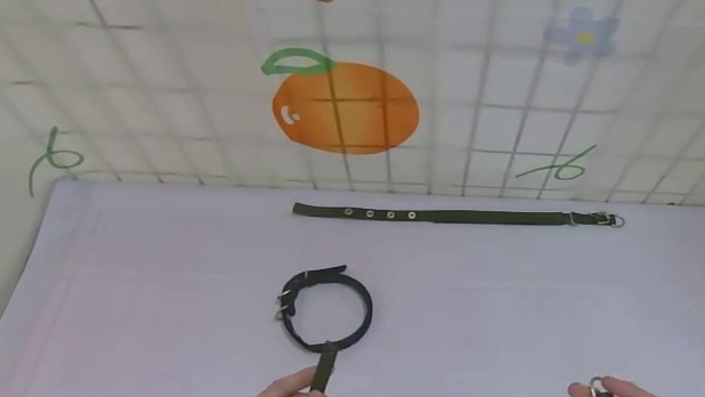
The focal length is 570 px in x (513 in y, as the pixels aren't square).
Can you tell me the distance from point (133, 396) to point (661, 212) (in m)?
0.683

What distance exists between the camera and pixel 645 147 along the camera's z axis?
62.8 centimetres

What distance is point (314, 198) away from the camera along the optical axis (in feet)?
2.541

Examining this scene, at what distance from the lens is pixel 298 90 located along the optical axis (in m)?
0.615

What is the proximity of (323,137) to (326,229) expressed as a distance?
135mm

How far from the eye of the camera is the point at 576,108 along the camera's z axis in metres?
0.581

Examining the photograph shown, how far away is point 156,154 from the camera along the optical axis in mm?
772

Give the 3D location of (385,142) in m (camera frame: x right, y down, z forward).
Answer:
(0.041, -0.074, 0.683)

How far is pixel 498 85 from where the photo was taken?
1.864 ft

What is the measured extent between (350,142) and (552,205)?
11.18 inches

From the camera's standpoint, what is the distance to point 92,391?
63.7cm

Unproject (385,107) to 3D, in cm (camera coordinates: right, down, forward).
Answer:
(3.8, -10.9, 62.5)

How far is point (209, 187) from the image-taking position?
2.690 feet

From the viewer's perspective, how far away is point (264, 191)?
80.3 centimetres

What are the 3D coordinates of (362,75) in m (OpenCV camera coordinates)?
(0.013, -0.136, 0.586)
